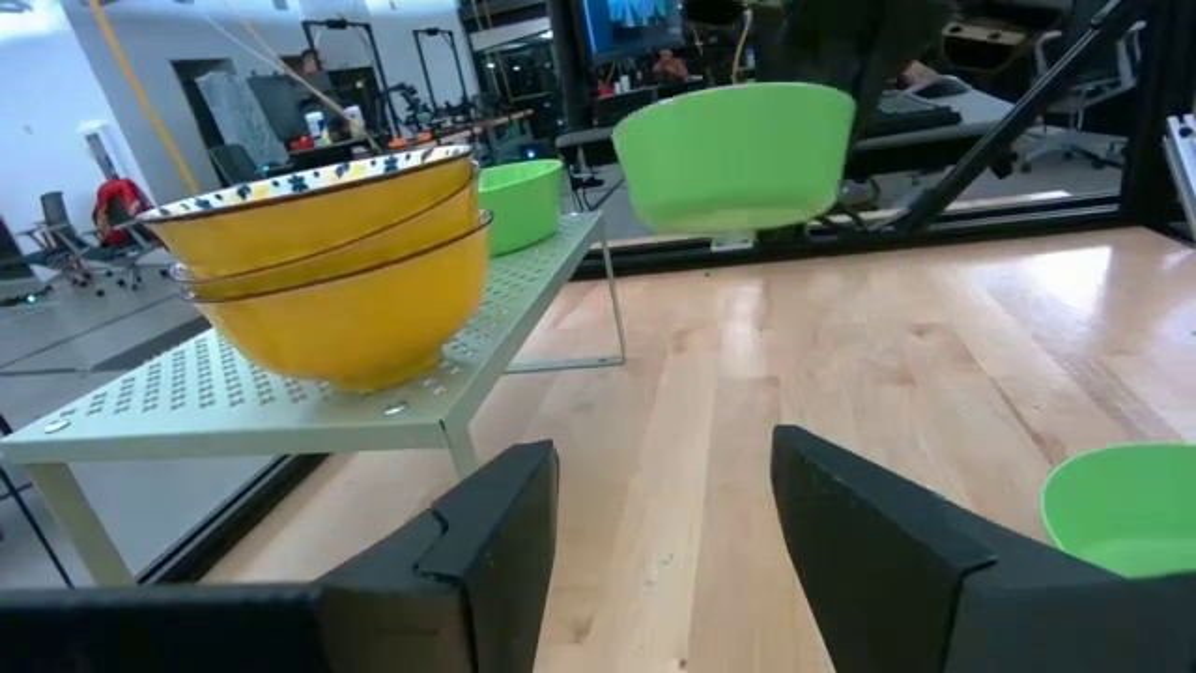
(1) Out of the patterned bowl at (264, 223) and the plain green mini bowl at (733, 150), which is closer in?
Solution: patterned bowl
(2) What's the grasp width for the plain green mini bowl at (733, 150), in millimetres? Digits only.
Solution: 63
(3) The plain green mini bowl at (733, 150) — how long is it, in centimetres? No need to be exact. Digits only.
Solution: 10
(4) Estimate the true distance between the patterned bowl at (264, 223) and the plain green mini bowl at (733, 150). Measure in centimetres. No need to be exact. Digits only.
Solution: 18
